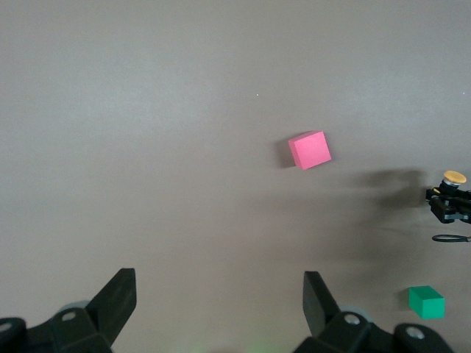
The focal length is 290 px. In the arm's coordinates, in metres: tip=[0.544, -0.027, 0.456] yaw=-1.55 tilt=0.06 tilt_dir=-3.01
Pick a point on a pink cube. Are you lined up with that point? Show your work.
Pink cube: pixel (310, 150)
Where the gripper would land: (231, 178)
Gap right in the image ≈ 0.154 m
Gap up in the image ≈ 0.059 m
Image right, in the arm's axes = (cos(yaw), sin(yaw)) = (cos(-1.55), sin(-1.55)) = (0.021, -1.000)
Image up, in the arm's axes = (-sin(yaw), cos(yaw)) = (1.000, 0.021)
Move = gap right * image right + gap up * image up = 0.154 * (0.021, -1.000) + 0.059 * (1.000, 0.021) = (0.062, -0.153) m
Target = tip + move = (0.544, -0.027) + (0.062, -0.153) = (0.606, -0.180) m
Distance to move = sqrt(0.062^2 + (-0.153)^2) = 0.165 m
Lined up (within 0.02 m)? 0.165 >= 0.02, so no
